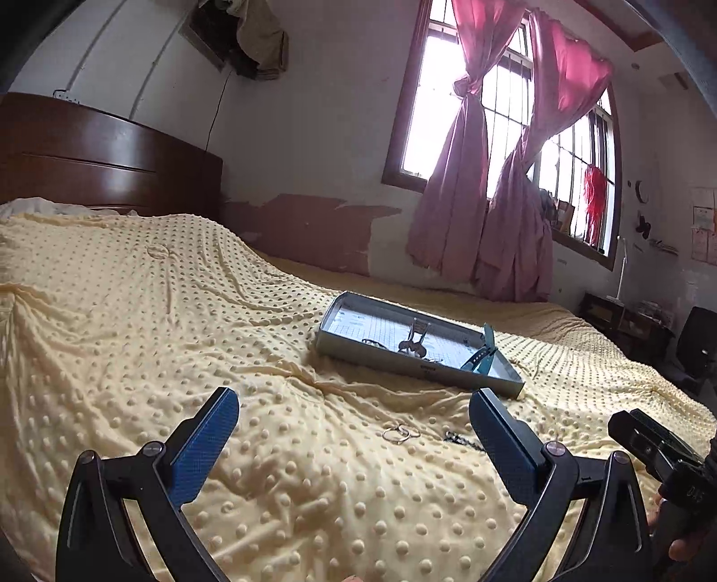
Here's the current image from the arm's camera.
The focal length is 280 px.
- Estimate the camera's range to the point at x=485, y=299.
A: 2.750 m
B: 5.508 m
C: 1.373 m
D: 11.032 m
- C
- How far is the point at x=339, y=262 from me, looking through this camera?
A: 0.931 m
B: 1.384 m
- B
- 1 m — is the point at x=235, y=297 closer than that to the camera?
A: No
B: Yes
- B
- What's the camera's distance to the point at x=473, y=95?
A: 2.449 m
B: 1.644 m
C: 1.103 m
D: 3.648 m
- C
- Along the viewing direction, how far away is the point at x=550, y=420?
A: 0.302 m
B: 0.177 m
- A
